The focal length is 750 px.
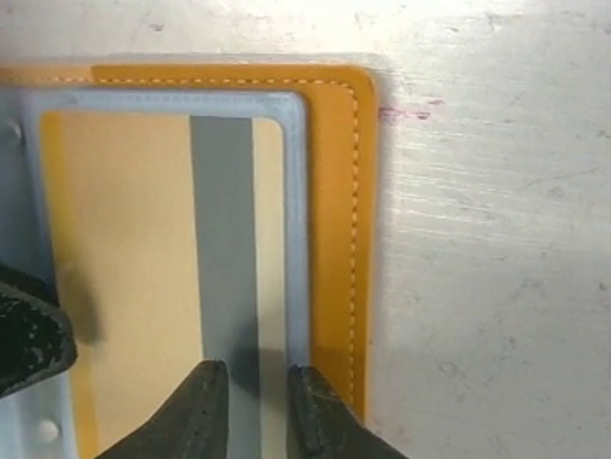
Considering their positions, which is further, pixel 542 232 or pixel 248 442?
pixel 248 442

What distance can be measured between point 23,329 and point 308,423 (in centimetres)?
6.9

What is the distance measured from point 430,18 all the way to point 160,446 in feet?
0.283

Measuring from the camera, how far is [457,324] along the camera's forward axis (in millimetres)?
147

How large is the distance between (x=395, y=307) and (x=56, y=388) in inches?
3.36

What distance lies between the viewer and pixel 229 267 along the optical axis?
6.19 inches

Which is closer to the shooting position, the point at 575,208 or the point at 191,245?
the point at 575,208

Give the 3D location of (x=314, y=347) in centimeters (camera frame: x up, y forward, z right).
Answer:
(-2.5, 15.6, 0.2)

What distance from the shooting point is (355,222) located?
148mm

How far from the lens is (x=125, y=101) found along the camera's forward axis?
0.515 feet

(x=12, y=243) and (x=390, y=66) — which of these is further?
(x=12, y=243)

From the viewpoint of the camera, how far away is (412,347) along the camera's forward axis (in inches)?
5.95

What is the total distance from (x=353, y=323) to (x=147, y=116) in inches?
2.36

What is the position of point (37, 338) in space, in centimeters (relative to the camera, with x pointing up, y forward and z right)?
(-2.2, 14.9, -5.5)

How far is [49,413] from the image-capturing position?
0.585 ft

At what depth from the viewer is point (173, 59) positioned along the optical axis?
0.152 meters

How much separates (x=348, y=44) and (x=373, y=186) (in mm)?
26

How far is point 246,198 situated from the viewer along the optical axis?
15.4 cm

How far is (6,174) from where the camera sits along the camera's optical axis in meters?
0.170

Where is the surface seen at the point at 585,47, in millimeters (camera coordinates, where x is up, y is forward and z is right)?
(30, 129, 46)

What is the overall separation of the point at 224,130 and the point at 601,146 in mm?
70
